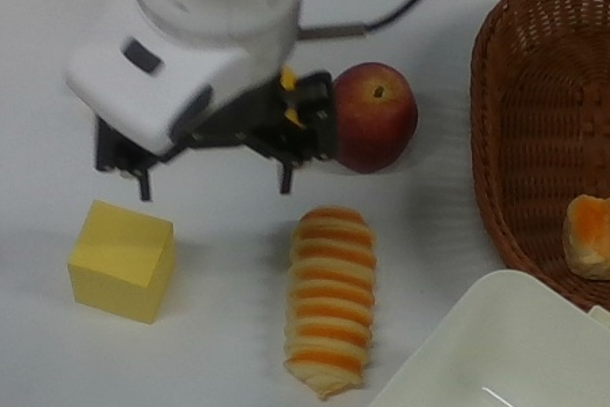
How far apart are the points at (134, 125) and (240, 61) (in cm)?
6.1
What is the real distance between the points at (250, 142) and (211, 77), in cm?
13.0
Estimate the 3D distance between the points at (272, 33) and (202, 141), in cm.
12.7
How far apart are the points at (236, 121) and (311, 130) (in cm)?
10.1
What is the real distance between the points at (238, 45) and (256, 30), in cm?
1.1
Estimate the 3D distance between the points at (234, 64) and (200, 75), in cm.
2.0
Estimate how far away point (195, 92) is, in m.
0.594
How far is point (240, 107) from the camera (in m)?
0.657
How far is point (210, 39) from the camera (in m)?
0.588
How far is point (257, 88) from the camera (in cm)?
64.8
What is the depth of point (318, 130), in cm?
72.8
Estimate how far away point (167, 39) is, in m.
0.592
